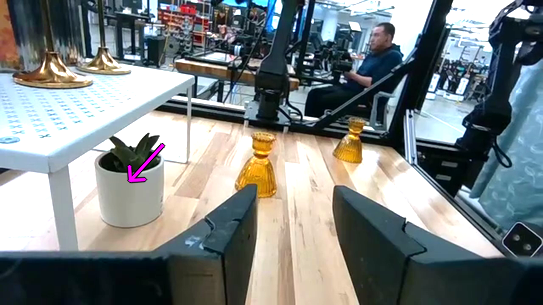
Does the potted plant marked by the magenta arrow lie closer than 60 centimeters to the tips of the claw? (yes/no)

Yes

